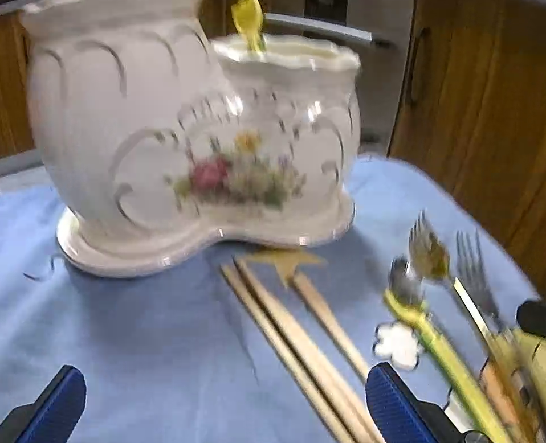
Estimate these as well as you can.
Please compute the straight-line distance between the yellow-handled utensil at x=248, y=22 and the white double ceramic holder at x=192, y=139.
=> around 10.1 cm
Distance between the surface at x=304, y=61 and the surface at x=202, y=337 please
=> around 13.4 cm
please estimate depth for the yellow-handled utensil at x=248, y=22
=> around 18.9 cm
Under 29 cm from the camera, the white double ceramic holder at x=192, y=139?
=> yep
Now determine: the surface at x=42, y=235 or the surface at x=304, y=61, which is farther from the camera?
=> the surface at x=42, y=235
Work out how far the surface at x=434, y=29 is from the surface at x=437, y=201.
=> around 37.6 cm
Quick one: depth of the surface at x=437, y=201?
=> around 29.3 cm
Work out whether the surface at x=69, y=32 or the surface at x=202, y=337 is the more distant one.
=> the surface at x=202, y=337
